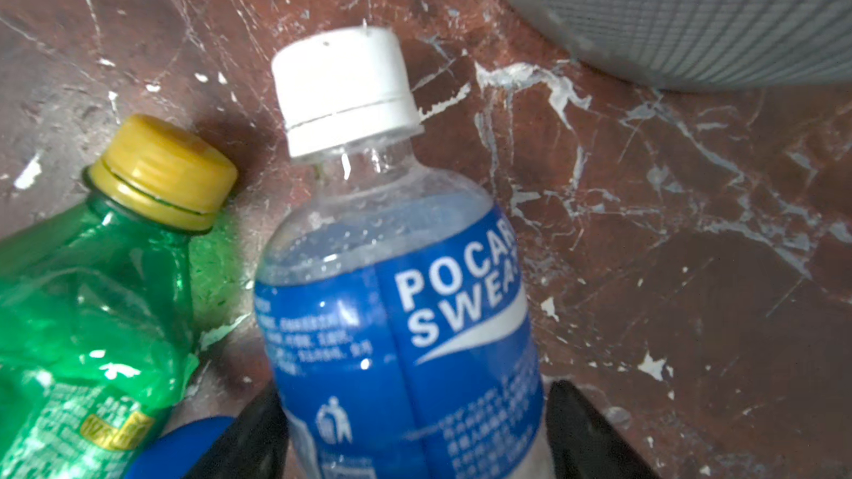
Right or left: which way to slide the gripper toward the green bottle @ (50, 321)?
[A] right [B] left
B
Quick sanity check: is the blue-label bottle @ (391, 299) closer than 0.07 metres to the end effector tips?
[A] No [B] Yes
B
